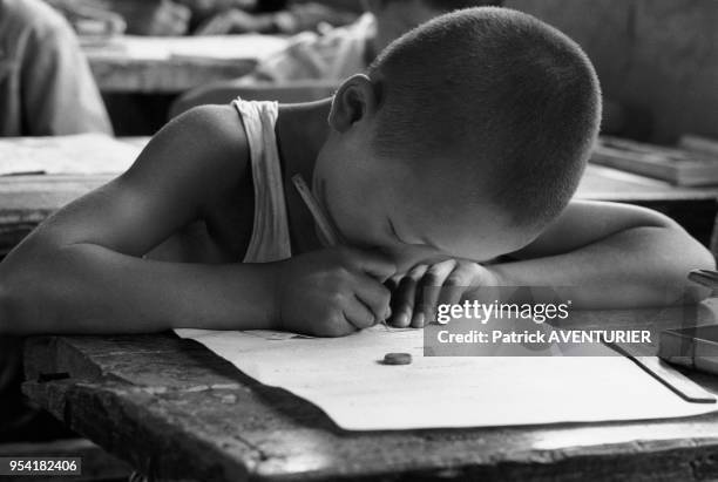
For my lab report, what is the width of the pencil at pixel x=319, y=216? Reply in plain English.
I'd put it at 0.01 m.

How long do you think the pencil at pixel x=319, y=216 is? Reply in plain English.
I'd put the pencil at pixel x=319, y=216 at 0.13 m.

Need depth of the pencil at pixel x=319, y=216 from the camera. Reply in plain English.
I'd estimate 1.31 m.

